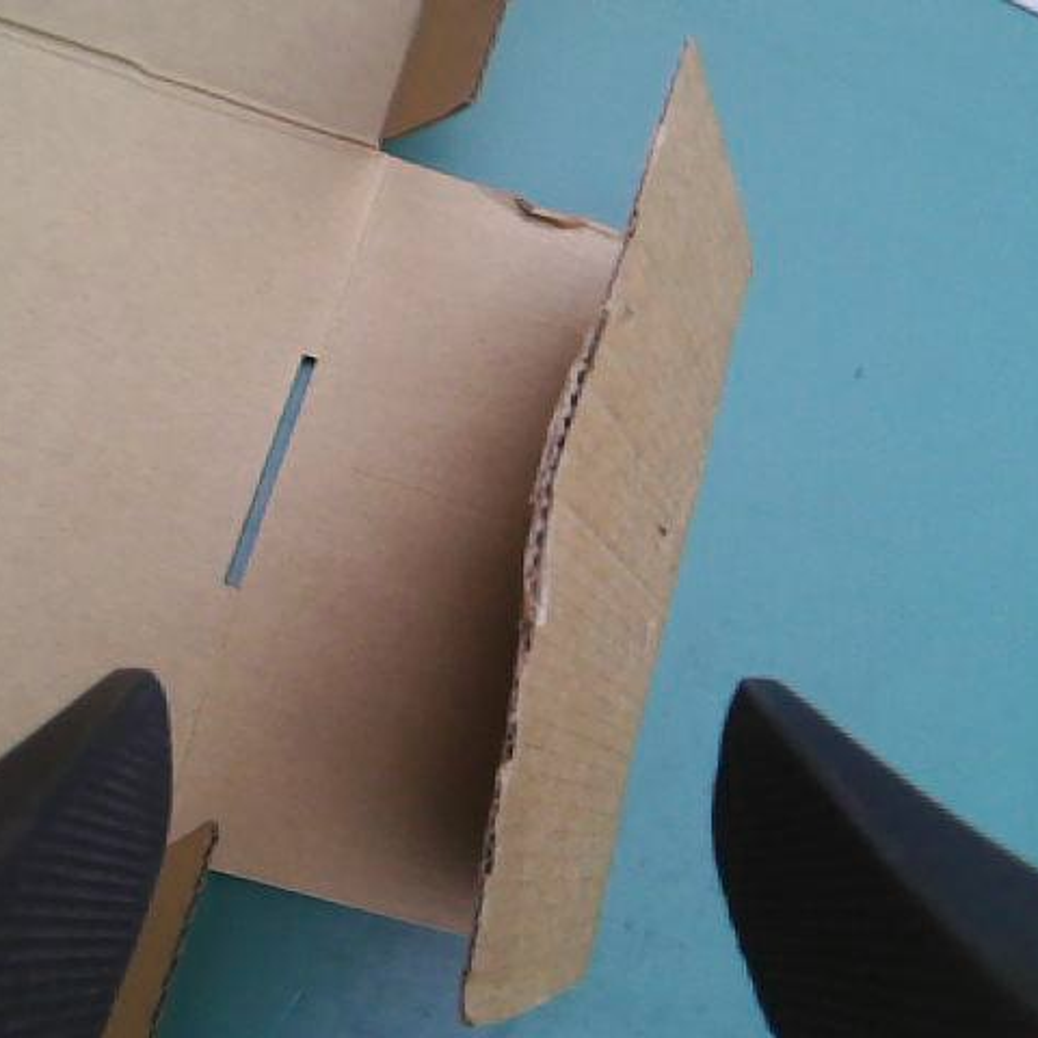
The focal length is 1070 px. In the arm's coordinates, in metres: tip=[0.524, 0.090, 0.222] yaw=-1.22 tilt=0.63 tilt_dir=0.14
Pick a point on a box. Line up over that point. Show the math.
Box: at (141, 373)
Going straight down, the gripper lands at: (351, 743)
Error right in the picture ≈ -0.055 m
Error up in the picture ≈ 0.086 m
Picture right, in the arm's axes = (cos(yaw), sin(yaw)) = (cos(-1.22), sin(-1.22)) = (0.344, -0.939)
Picture up, in the arm's axes = (-sin(yaw), cos(yaw)) = (0.939, 0.344)
Move = error right × picture right + error up × picture up = -0.055 × (0.344, -0.939) + 0.086 × (0.939, 0.344) = (0.062, 0.081) m
New position = tip + move = (0.524, 0.090) + (0.062, 0.081) = (0.586, 0.171) m
Length of the move = √(0.062² + 0.081²) = 0.102 m
Lined up to begin with (within 0.02 m)? 0.102 ≥ 0.02, so no
